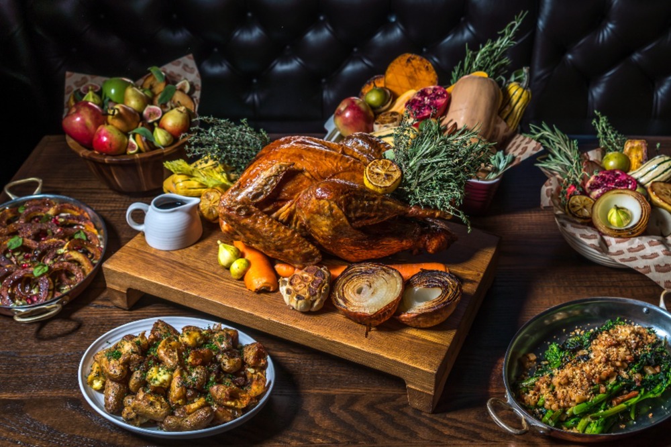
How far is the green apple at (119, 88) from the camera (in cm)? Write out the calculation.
Edge pixels: (103, 82), (125, 93)
True size ≈ 9.5 cm
Size in pixels = √((125 - 103)² + (93 - 82)²) = 25 px
Focal length ≈ 600 px
Distance = focal length × true size / size in pixels = 600 × 9.5 / 25 = 228.0 cm
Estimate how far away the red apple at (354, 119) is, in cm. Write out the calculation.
Edge pixels: (333, 116), (374, 116)
True size ≈ 16.0 cm
Size in pixels = 374 - 333 = 41 px
Distance = focal length × true size / size in pixels = 600 × 16.0 / 41 = 234.1 cm
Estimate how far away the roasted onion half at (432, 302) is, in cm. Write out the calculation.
Edge pixels: (401, 298), (461, 298)
True size ≈ 16.1 cm
Size in pixels = 461 - 401 = 60 px
Distance = focal length × true size / size in pixels = 600 × 16.1 / 60 = 161.0 cm
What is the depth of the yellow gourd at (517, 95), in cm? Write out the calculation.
Edge pixels: (525, 66), (511, 131)
True size ≈ 26.5 cm
Size in pixels = √((525 - 511)² + (131 - 66)²) = 66 px
Distance = focal length × true size / size in pixels = 600 × 26.5 / 66 = 240.9 cm
